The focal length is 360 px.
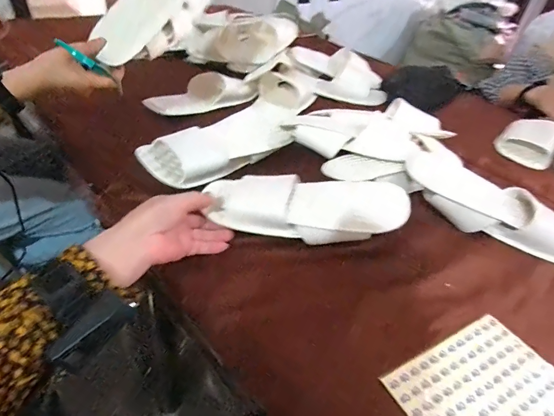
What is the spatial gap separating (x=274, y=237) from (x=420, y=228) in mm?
225

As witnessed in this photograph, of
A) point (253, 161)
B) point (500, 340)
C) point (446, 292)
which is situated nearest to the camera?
point (500, 340)

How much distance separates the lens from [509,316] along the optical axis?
1.432ft

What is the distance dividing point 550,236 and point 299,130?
0.381 m

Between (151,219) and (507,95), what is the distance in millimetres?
954

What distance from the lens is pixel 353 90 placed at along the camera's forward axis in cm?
88.6

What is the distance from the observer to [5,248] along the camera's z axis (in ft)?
2.833

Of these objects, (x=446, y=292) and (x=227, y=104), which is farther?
(x=227, y=104)

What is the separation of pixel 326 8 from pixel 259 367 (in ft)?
7.466

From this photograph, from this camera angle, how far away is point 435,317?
1.362 ft

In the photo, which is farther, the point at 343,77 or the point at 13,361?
the point at 343,77

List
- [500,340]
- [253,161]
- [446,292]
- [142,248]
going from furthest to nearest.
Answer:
[253,161], [446,292], [500,340], [142,248]

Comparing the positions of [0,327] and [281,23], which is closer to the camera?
[0,327]

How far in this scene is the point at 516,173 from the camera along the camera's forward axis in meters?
0.756

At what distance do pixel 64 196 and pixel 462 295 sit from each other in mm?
911

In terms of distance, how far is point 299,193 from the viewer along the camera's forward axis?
18.70 inches

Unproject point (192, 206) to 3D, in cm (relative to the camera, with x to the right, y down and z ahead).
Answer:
(-9.8, -0.2, 40.5)

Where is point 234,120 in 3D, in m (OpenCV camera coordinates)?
(-0.074, -0.151, 0.611)

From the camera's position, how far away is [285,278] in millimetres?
451

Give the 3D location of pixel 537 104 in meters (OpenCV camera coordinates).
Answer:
(0.576, -0.231, 0.834)

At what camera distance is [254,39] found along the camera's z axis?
3.312 feet

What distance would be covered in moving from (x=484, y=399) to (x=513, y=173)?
553mm

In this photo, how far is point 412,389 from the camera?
0.346 m
